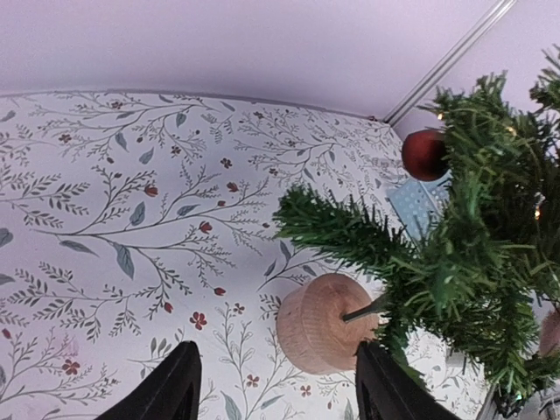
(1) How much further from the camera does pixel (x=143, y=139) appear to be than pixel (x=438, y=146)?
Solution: About 116 mm further away.
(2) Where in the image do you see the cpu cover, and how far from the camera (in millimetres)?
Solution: I can't tell, because I don't see any cpu cover.
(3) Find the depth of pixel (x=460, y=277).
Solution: Pixel (x=460, y=277) sits about 107 mm away.
